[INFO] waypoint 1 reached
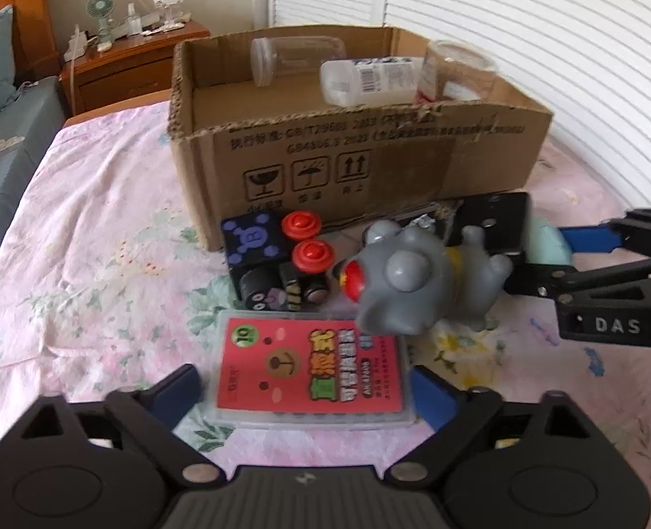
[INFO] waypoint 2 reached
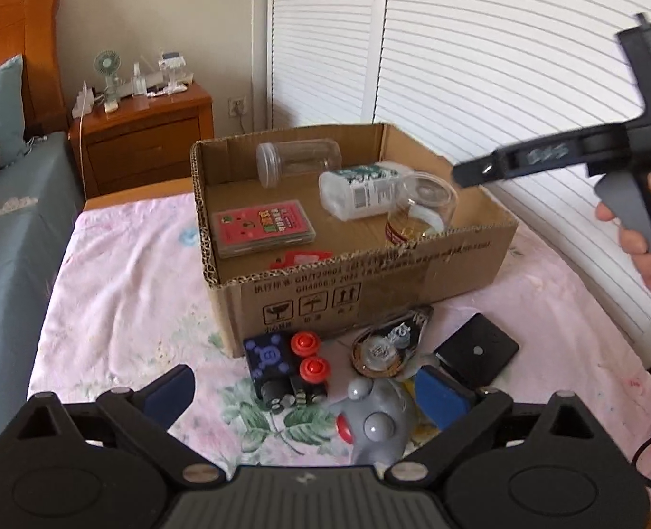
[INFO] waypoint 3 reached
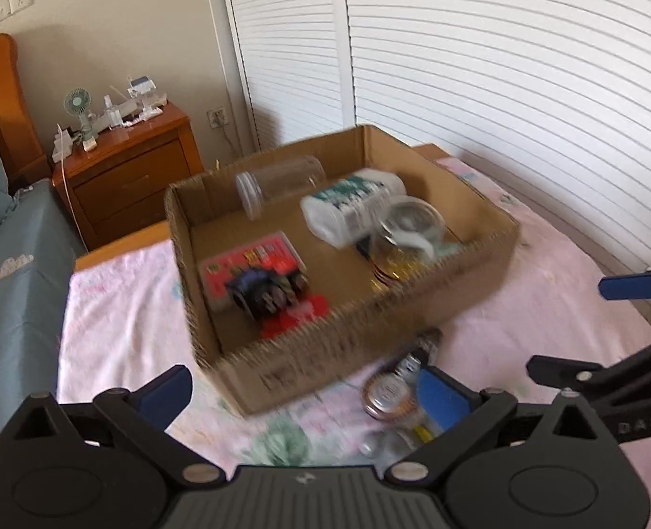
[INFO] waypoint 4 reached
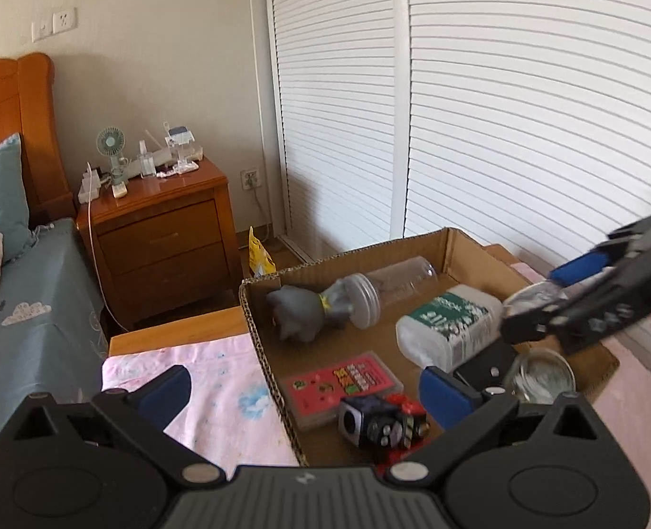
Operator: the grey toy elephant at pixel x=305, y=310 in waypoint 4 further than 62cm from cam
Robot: No.
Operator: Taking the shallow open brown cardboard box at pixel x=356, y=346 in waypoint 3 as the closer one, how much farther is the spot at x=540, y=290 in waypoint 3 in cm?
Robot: My estimate is 6.1cm.
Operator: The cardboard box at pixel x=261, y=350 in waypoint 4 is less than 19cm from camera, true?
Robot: No.
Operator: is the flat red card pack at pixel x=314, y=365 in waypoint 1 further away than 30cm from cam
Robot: No.
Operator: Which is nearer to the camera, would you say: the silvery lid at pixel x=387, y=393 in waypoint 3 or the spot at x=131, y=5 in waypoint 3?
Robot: It's the silvery lid at pixel x=387, y=393 in waypoint 3.
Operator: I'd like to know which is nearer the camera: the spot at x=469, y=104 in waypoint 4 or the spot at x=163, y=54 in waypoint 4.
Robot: The spot at x=469, y=104 in waypoint 4 is nearer.
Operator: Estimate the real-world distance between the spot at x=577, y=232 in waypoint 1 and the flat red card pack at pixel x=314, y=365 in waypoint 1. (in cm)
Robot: I'd say 19.0cm.
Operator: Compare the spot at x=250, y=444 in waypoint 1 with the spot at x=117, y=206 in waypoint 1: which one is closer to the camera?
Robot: The spot at x=250, y=444 in waypoint 1 is closer.
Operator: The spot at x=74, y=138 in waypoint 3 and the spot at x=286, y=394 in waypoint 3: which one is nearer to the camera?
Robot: The spot at x=286, y=394 in waypoint 3 is closer to the camera.
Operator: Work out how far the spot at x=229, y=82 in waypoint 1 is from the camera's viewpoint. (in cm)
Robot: Its depth is about 33.2cm.
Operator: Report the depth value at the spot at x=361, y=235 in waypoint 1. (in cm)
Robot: 20.7cm, roughly.
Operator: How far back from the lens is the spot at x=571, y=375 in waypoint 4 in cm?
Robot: Its depth is about 17.2cm.
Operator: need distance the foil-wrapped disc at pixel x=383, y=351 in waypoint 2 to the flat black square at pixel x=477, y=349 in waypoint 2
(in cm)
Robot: approx 7.8cm
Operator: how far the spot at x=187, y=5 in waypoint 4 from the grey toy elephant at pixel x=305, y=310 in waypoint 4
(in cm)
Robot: approx 129.0cm
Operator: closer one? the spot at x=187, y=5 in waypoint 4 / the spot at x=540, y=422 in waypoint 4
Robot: It looks like the spot at x=540, y=422 in waypoint 4 is nearer.
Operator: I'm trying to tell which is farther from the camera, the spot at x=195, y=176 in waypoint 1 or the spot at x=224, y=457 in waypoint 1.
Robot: The spot at x=195, y=176 in waypoint 1 is further away.
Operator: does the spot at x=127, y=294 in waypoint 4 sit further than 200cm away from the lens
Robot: No.
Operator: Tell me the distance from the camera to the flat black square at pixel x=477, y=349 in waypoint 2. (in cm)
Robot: 25.3cm, roughly.
